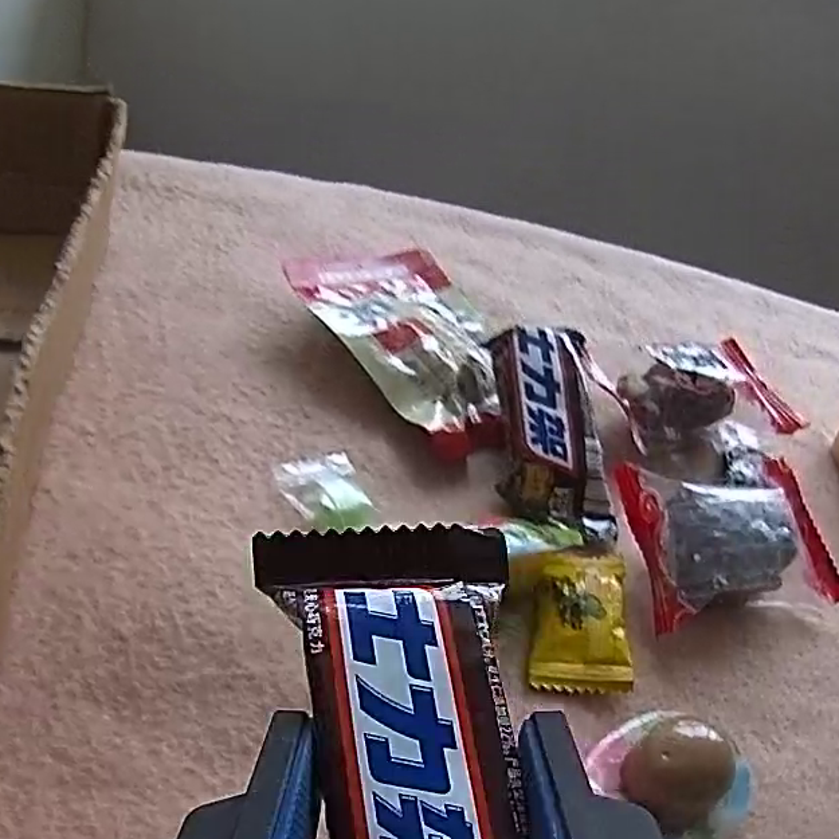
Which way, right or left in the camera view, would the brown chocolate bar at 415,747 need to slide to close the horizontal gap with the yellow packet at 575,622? Right.
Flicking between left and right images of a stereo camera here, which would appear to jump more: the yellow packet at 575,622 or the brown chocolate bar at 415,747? The brown chocolate bar.
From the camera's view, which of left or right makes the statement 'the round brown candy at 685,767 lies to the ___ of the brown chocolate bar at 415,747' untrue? Left.
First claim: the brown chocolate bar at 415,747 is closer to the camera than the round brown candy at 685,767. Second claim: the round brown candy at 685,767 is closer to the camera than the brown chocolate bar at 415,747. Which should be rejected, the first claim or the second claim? The second claim.
